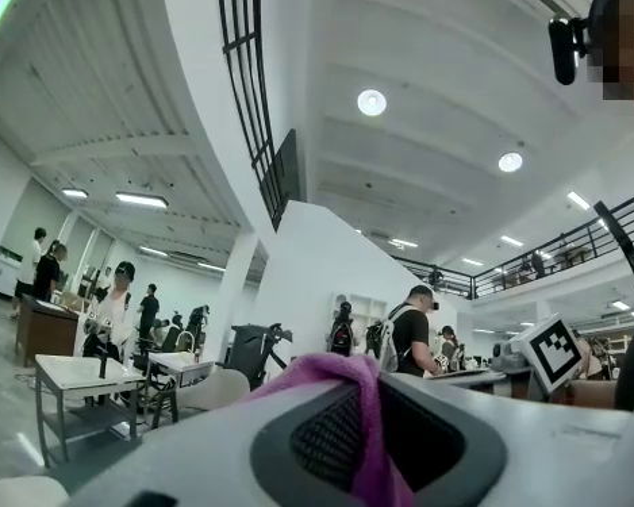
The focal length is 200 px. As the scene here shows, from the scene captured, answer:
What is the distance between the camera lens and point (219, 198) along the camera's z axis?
296.3 centimetres

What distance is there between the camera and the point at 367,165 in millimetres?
5862

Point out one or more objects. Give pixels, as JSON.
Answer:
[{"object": "cloth", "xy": [380, 468]}]

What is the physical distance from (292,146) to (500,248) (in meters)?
8.387

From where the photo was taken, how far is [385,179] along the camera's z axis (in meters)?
6.038

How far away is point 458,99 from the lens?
323.6 cm

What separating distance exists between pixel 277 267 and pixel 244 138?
2192 mm

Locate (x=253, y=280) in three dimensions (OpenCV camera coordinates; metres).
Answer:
(-1.839, 0.752, 5.937)

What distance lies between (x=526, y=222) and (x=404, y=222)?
4.535m

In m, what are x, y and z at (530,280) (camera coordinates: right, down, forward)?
(5.290, 0.564, 3.362)

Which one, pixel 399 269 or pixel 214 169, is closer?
pixel 214 169

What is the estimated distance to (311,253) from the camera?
3.902 metres

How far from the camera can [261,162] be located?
310.7 cm

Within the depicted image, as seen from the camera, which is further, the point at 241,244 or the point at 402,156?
the point at 402,156

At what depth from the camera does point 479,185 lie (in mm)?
4793

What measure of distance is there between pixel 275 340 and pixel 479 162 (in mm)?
6216

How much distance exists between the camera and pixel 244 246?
9.947ft

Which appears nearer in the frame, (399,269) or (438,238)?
(399,269)
